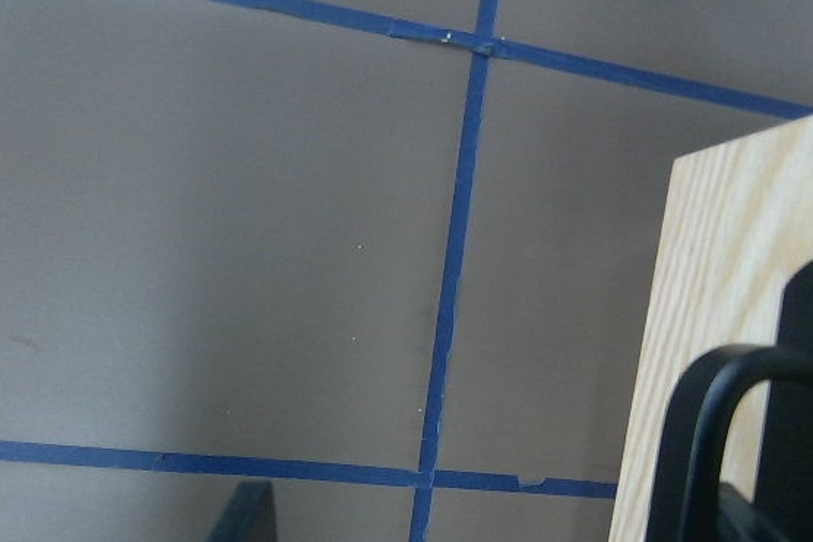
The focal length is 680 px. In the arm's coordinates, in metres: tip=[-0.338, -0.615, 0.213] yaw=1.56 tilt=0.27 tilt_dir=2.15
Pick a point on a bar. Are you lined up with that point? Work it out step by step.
Bar: pixel (682, 484)
Spot straight below the gripper: (374, 386)
Gap right in the image ≈ 0.031 m
Gap up in the image ≈ 0.011 m, ignoring height (the point only appears below the landing spot because of the viewpoint)
Image right, in the arm's axes = (cos(yaw), sin(yaw)) = (cos(1.56), sin(1.56)) = (0.011, 1.000)
Image up, in the arm's axes = (-sin(yaw), cos(yaw)) = (-1.000, 0.011)
Move = gap right * image right + gap up * image up = 0.031 * (0.011, 1.000) + 0.011 * (-1.000, 0.011) = (-0.011, 0.031) m
Target = tip + move = (-0.338, -0.615) + (-0.011, 0.031) = (-0.349, -0.584) m
Distance to move = sqrt((-0.011)^2 + 0.031^2) = 0.033 m
Lined up (within 0.02 m)? 0.033 >= 0.02, so no
